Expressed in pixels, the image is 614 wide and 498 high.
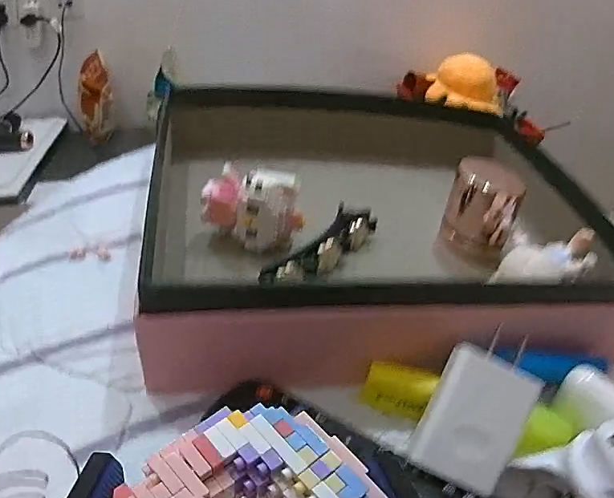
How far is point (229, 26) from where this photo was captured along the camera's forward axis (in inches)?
43.54

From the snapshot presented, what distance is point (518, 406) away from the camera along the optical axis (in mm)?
176

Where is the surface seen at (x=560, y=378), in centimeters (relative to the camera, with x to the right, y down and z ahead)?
(12.8, 5.8, 21.7)

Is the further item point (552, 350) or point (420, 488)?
point (552, 350)

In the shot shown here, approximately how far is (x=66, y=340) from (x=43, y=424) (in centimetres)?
5.0

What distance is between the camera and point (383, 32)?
1.16 metres

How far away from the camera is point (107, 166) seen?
37.3 centimetres

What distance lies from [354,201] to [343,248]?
0.229ft

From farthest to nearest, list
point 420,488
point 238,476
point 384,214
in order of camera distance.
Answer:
point 384,214 > point 420,488 > point 238,476

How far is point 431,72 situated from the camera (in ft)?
4.06

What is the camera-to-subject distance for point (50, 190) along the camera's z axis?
0.93 m

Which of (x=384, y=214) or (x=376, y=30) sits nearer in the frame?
(x=384, y=214)

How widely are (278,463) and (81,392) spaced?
0.14m

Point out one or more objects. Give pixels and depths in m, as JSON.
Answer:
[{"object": "rose-coloured round tin", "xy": [482, 200], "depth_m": 0.291}]

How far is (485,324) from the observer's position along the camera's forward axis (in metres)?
0.21

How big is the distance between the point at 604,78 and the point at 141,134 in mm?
1360

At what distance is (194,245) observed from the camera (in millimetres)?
287

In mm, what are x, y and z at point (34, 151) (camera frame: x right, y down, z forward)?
(-602, -245, 989)
